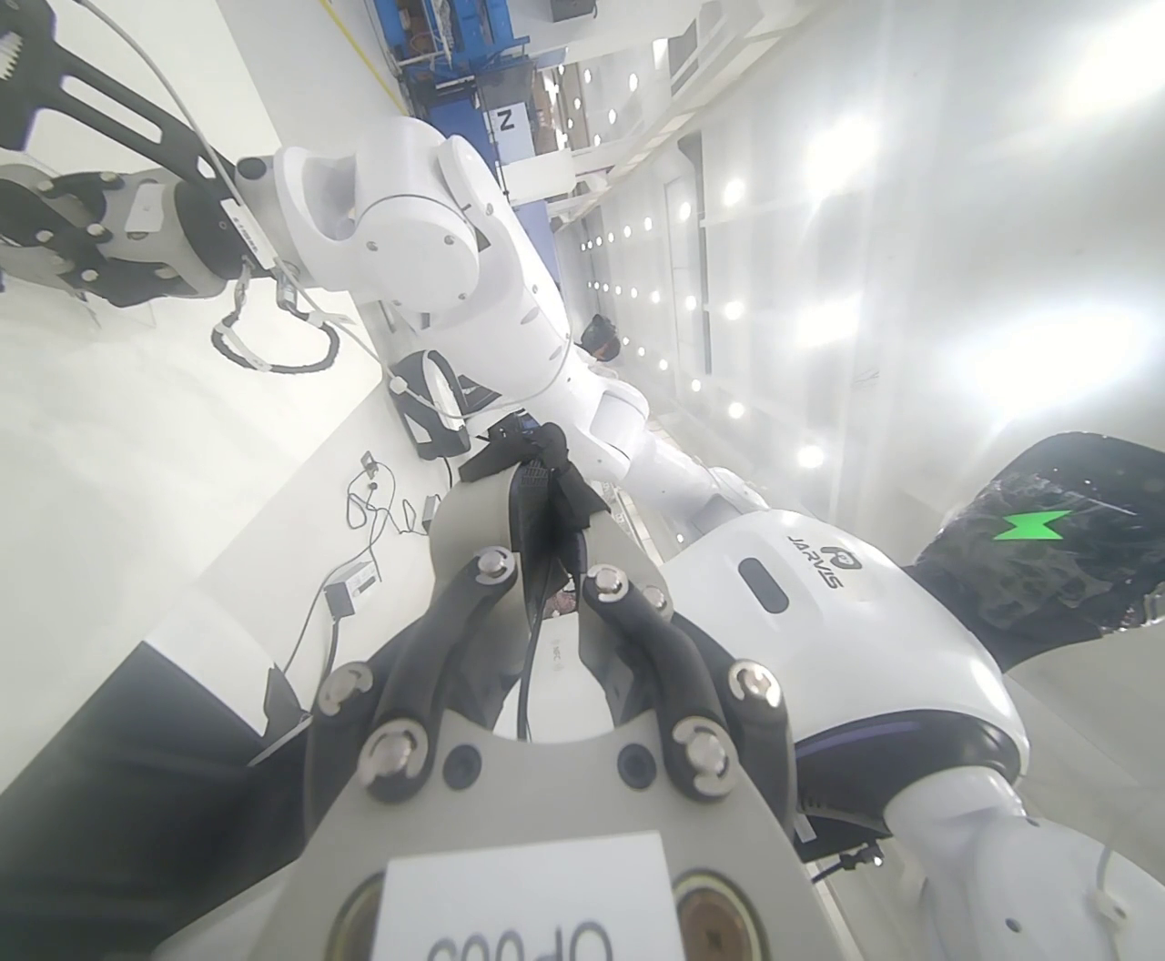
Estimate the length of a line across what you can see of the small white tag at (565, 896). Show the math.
Real size ≈ 3.4 cm
Edge pixels: (383, 896), (672, 896)
Size in the image = 672 - 383 = 289 px
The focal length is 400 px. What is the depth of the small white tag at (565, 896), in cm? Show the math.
Distance from the camera = focal length · real size / size in the image = 400 · 3.4 / 289 = 4.7 cm
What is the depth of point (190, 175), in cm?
21.0
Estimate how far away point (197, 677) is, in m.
0.620
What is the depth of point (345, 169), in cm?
27.1
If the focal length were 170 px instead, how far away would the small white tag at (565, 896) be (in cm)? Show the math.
Distance from the camera = focal length · real size / size in the image = 170 · 3.4 / 289 = 2.0 cm
